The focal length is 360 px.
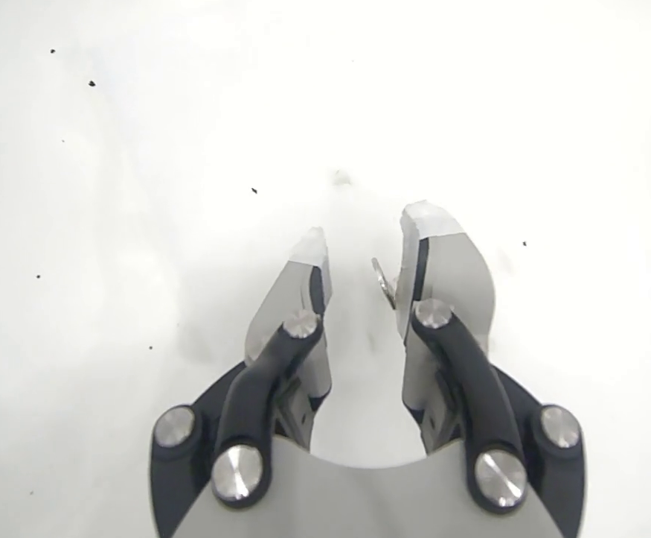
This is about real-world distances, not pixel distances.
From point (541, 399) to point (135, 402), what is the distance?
176 mm

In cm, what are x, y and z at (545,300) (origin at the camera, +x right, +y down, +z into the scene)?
(10.1, 1.5, 15.4)

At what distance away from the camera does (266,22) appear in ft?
0.497

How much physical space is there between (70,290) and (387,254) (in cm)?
13.6

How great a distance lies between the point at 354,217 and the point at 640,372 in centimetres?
15.6

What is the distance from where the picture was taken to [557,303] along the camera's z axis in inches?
6.07

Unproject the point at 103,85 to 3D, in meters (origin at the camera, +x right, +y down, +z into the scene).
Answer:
(-0.099, -0.081, 0.152)

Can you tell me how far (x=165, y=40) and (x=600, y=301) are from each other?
23.4 cm

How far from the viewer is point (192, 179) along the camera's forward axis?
15.3 centimetres

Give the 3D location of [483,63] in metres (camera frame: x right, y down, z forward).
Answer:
(0.076, -0.098, 0.153)

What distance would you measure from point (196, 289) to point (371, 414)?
0.299 feet

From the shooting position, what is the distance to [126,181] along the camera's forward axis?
153mm

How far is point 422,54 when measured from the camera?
0.500 feet

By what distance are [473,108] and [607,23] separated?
0.095 m

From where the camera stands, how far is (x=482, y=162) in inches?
6.03

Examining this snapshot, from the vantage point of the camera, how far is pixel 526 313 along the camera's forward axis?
0.505 ft

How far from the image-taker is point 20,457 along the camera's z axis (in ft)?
0.517

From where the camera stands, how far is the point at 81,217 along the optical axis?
6.06 inches
